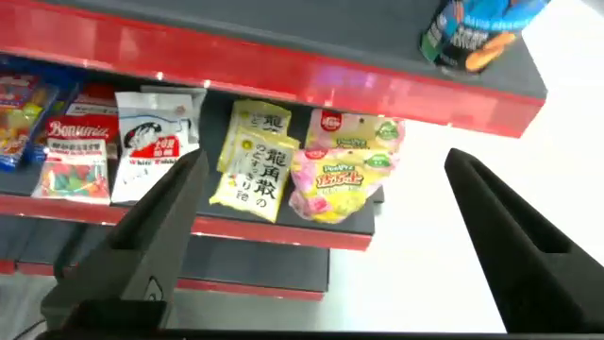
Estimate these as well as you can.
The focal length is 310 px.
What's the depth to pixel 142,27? 8.8 inches.
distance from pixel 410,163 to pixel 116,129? 47.5 inches.
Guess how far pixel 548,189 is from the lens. 62.4 inches.
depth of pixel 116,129 23.4 inches.
